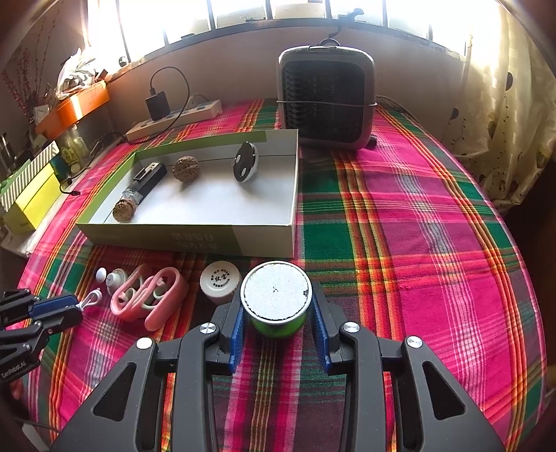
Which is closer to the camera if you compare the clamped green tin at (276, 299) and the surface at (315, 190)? The clamped green tin at (276, 299).
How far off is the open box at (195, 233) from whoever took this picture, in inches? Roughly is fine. 6 inches.
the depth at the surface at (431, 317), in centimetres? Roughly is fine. 11 centimetres.
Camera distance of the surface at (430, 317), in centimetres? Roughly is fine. 11 centimetres.
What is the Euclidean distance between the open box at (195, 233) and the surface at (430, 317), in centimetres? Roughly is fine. 18 centimetres.
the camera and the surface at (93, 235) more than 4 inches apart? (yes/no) Yes.
